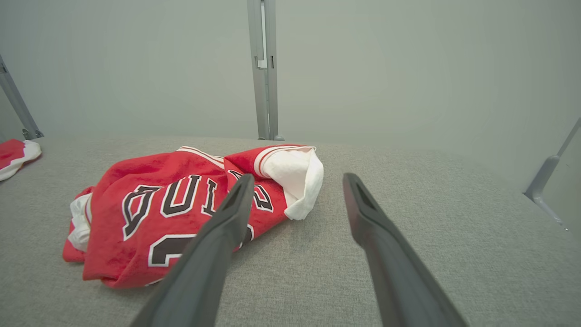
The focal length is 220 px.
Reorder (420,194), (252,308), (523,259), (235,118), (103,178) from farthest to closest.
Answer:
(235,118) → (420,194) → (523,259) → (103,178) → (252,308)

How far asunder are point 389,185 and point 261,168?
0.20 metres

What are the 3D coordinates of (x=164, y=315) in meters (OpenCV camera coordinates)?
(-0.029, 0.035, 0.050)

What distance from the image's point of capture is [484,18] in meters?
0.56

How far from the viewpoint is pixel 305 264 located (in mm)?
214

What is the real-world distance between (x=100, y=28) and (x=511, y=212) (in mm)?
1101

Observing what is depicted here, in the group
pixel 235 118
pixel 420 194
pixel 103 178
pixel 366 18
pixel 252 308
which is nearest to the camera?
pixel 252 308

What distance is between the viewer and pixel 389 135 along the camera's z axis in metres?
0.75

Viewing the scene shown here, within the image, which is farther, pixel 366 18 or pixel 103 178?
pixel 366 18

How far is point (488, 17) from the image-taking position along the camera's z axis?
0.55m

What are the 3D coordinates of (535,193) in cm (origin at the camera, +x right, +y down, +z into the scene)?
(91.4, 11.4, 78.2)

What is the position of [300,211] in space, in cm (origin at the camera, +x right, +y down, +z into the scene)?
(1.0, 4.7, 21.6)

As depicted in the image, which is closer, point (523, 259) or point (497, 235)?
point (523, 259)

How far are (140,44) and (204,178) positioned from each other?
71.0 cm

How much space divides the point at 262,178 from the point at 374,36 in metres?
0.57

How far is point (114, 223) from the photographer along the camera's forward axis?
181mm

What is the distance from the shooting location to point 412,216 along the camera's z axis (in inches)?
10.74

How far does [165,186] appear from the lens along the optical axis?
206 millimetres

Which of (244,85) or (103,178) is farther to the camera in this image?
(244,85)

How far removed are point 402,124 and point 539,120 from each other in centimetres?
42.2

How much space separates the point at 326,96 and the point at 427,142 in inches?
14.82

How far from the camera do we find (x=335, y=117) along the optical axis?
0.74 metres

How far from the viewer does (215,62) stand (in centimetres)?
69.2
